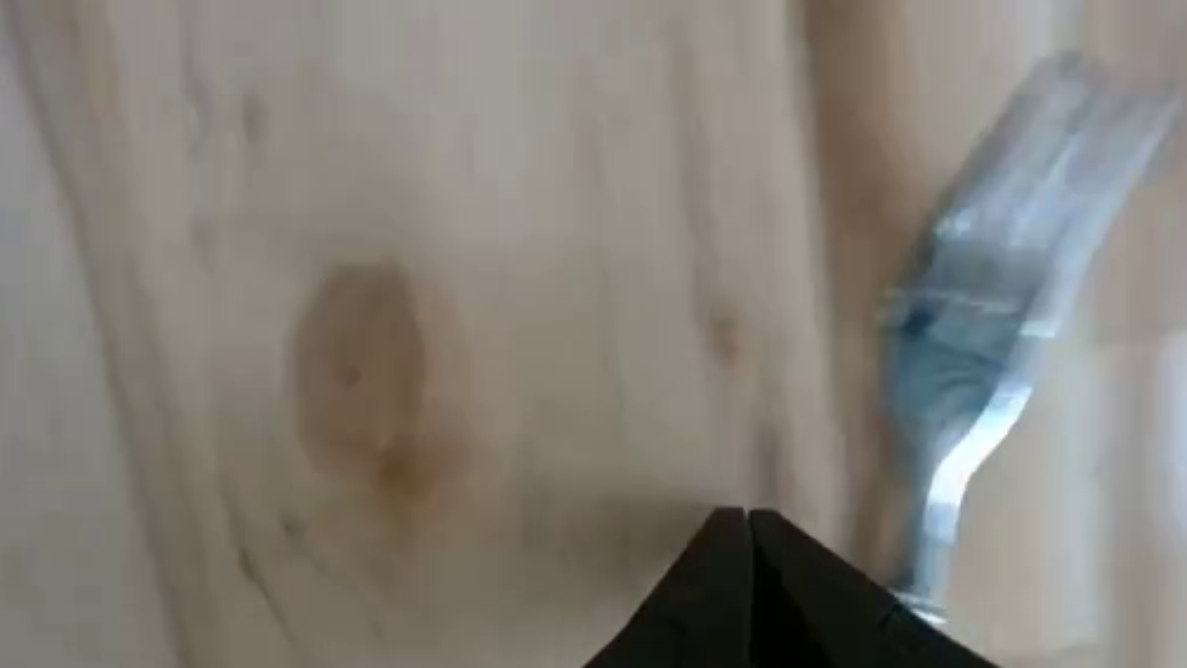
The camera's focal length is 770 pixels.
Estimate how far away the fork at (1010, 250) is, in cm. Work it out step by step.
Physical size ≈ 7.2 cm
Edge pixels: (902, 484), (1096, 67)
Size in pixels = √((1096 − 902)² + (484 − 67)²) = 460 px
Depth = focal length × physical size ÷ size in pixels = 770 × 7.2 ÷ 460 = 12.1 cm
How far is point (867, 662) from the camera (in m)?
0.063
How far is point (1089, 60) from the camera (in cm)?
11.8
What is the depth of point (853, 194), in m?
0.113
